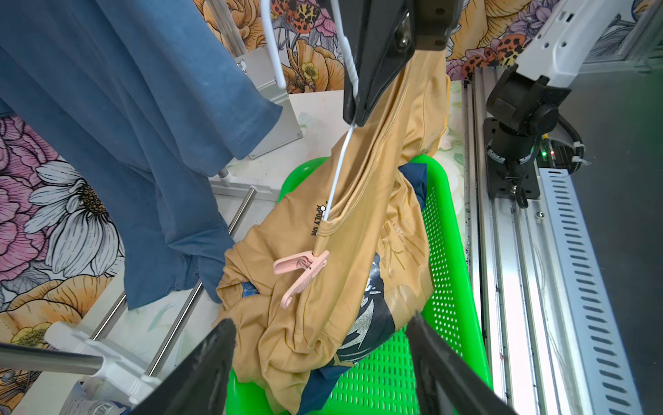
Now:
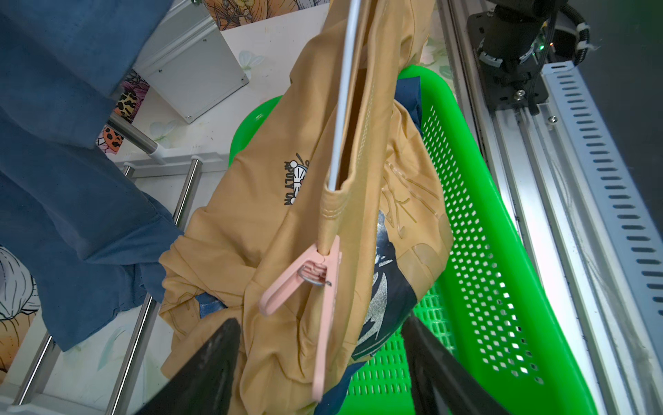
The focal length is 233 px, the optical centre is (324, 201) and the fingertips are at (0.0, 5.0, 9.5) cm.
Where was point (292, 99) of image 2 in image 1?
[330, 165]
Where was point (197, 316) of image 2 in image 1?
[240, 296]
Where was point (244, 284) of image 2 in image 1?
[275, 280]
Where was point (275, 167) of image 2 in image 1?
[310, 208]
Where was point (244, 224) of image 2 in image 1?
[282, 242]
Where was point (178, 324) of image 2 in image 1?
[226, 299]
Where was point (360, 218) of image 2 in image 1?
[354, 250]
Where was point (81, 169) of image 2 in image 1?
[193, 185]
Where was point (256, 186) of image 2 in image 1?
[295, 218]
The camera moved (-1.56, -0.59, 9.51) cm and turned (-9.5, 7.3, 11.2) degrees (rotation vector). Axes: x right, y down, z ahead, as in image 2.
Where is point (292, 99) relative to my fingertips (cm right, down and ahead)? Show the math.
In image 1: (330, 165)
Lens distortion: small, but non-square pixels can throw off triangulation
Depth by eye ≈ 24.0 cm
Right of the camera ≈ -3.2 cm
Down from the camera ≈ -9.8 cm
Offset = (right, down, depth) - fingertips = (-3.2, -9.8, 24.0) - (0.0, 5.0, 9.5) = (-3.2, -14.8, 14.5) cm
Between the fingers? no
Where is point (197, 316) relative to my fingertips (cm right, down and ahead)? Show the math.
In image 1: (240, 296)
Lens distortion: small
Corrected for the turn = (240, 296) rotated by (9.5, -7.3, -11.2) degrees = (228, 274)
Disparity in y = 274 - 316 = -42 px
Pixels from centre = 274 - 201 = 73 px
Depth = (focal length * move down - pixels from centre * move ahead) / disparity = (233 * (-0.59) - 73 * 9.51) / (-42) = (-137.47 - 694.23) / (-42) = -831.7 / (-42) = 19.8 cm
Right of the camera ≈ -10.8 cm
Down from the camera ≈ 9.2 cm
Offset = (right, down, depth) - fingertips = (-10.8, 9.2, 19.8) - (0.0, 5.0, 9.5) = (-10.8, 4.2, 10.3) cm
Between the fingers? no
